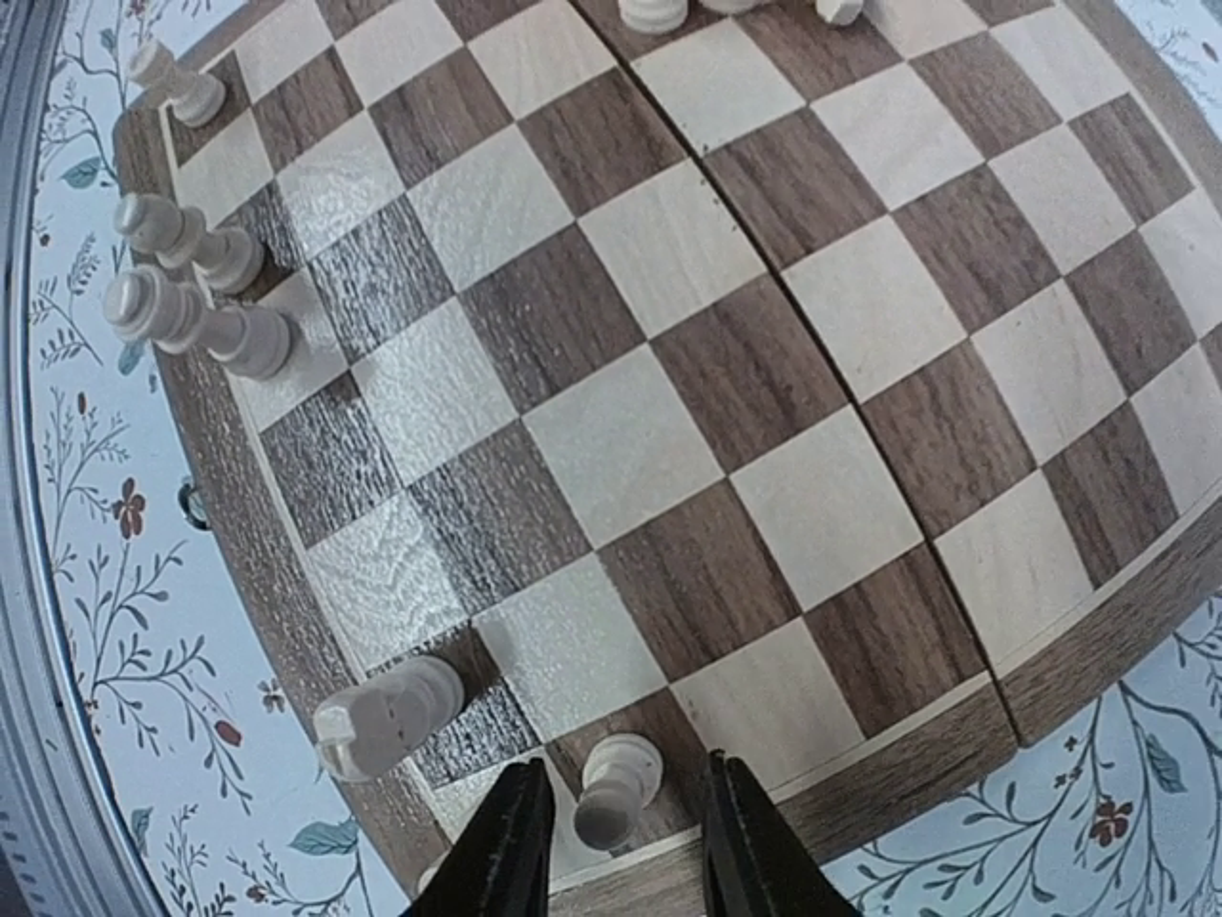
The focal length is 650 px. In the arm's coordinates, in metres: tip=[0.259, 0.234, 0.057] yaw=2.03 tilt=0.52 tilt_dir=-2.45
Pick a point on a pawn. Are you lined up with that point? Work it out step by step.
Pawn: pixel (621, 774)
Spot straight below the gripper: (640, 730)
Gap right in the image ~ -0.003 m
Gap up in the image ~ -0.005 m
Image right, in the arm's axes = (cos(yaw), sin(yaw)) = (cos(2.03), sin(2.03)) = (-0.443, 0.896)
Image up, in the arm's axes = (-sin(yaw), cos(yaw)) = (-0.896, -0.443)
Move = gap right * image right + gap up * image up = -0.003 * (-0.443, 0.896) + (-0.005) * (-0.896, -0.443) = (0.006, 0.000) m
Goal = tip + move = (0.259, 0.234) + (0.006, 0.000) = (0.265, 0.234) m
Distance to move = sqrt(0.006**2 + 0.000**2) = 0.006 m
Lined up (within 0.02 m)? 0.006 < 0.02, so yes
